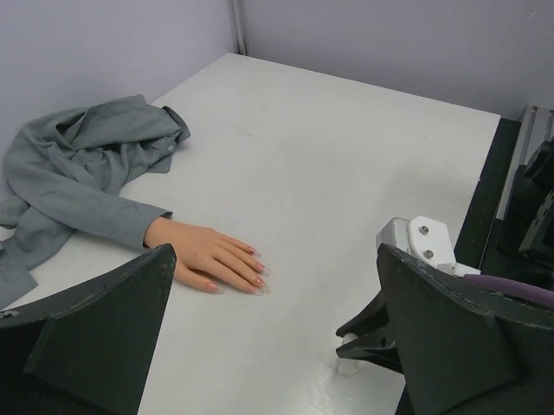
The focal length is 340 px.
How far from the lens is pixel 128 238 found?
0.478 meters

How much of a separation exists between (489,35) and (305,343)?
663 millimetres

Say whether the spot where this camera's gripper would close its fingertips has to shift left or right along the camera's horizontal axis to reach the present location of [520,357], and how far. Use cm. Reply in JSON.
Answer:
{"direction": "right", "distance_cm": 4.7}

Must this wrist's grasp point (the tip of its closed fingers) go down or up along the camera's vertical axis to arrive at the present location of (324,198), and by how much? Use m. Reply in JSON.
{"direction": "up", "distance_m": 0.041}

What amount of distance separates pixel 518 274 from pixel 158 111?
2.127ft

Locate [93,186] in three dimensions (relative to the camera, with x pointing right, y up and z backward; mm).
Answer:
(-295, 42, -536)

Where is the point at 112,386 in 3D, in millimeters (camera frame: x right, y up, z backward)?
(-47, -49, -95)

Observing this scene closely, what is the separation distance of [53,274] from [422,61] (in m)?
0.803

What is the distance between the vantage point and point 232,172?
612mm

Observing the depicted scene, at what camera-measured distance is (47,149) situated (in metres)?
0.556

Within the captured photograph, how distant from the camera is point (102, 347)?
89 millimetres

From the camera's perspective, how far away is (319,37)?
815 millimetres

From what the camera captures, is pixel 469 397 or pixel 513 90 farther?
pixel 513 90

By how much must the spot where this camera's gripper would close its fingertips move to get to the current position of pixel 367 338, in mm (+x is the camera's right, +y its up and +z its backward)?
(81, -96, -156)

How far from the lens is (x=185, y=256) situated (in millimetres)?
457

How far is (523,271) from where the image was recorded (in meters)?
0.447

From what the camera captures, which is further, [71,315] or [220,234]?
[220,234]

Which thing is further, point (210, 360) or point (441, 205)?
point (441, 205)

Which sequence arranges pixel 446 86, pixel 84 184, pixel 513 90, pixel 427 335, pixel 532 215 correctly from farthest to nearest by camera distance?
pixel 446 86 > pixel 513 90 > pixel 84 184 > pixel 532 215 > pixel 427 335

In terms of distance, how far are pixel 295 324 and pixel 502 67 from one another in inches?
25.50

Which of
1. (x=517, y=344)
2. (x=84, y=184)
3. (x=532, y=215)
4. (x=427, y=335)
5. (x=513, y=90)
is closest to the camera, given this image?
(x=517, y=344)

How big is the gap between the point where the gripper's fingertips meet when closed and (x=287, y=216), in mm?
387

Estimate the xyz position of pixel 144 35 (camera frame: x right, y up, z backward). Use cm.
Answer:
(-28.1, 37.0, -69.9)

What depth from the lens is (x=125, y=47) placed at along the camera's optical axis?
0.674 metres

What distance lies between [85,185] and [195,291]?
0.247m

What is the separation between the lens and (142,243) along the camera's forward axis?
0.474 meters

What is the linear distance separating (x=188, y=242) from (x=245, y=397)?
0.208m
